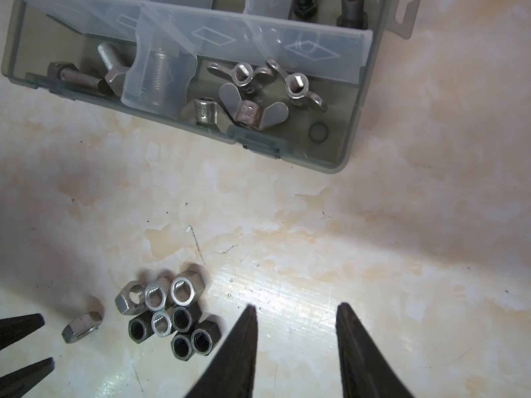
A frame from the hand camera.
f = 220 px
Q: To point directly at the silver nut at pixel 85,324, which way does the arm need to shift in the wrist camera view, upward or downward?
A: Head down to aim at the silver nut at pixel 85,324.
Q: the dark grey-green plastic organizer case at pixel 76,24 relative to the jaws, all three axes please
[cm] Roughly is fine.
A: That's 20 cm to the left, 12 cm up and 19 cm forward.
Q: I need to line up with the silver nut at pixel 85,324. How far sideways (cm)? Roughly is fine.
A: Probably 20 cm to the left.
